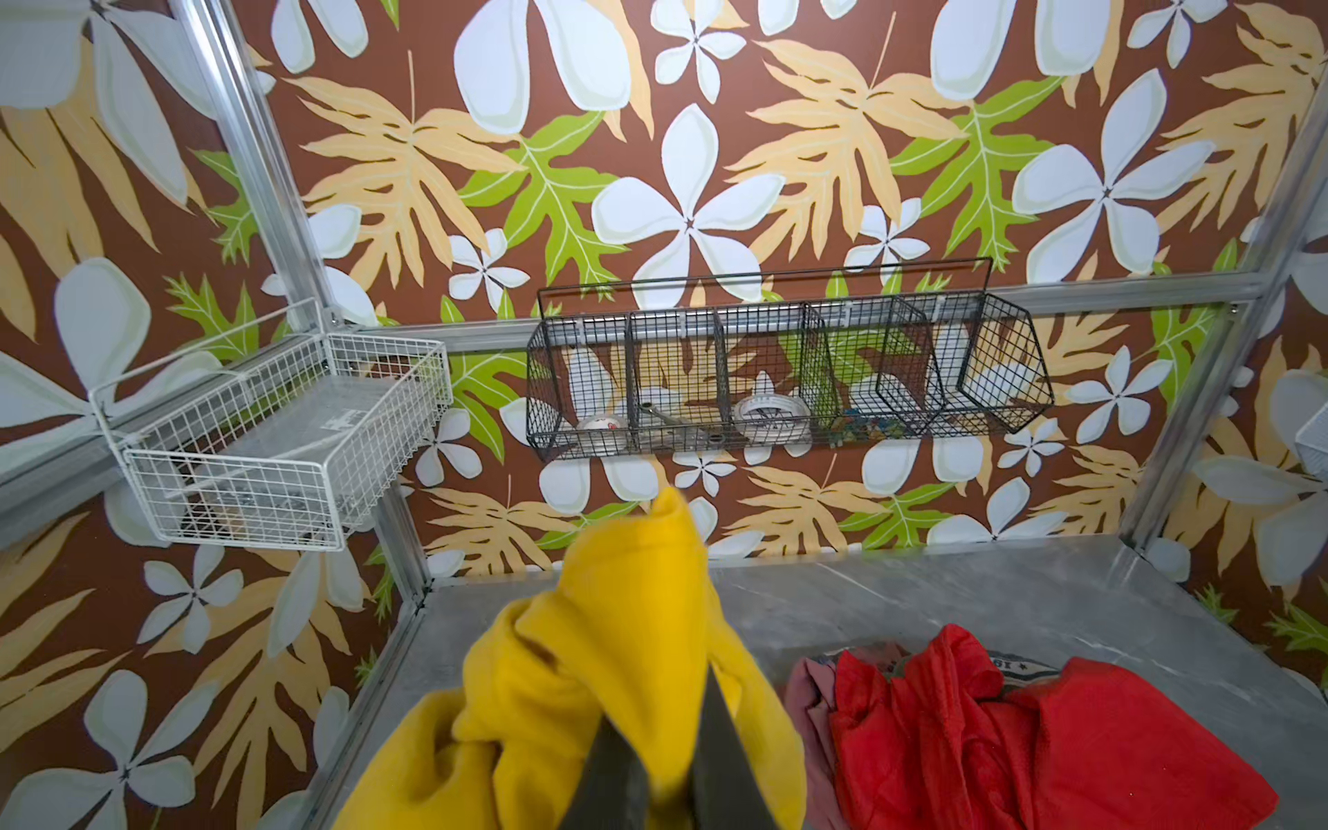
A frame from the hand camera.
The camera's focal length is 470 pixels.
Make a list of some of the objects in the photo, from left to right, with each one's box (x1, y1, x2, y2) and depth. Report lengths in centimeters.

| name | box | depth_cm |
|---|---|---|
| white wire basket | [89, 319, 452, 551] | 45.7 |
| black wire basket | [527, 260, 1053, 461] | 65.2 |
| white tape roll | [734, 395, 811, 445] | 55.6 |
| mauve cloth | [783, 642, 907, 830] | 50.8 |
| red cloth | [831, 625, 1278, 830] | 41.1 |

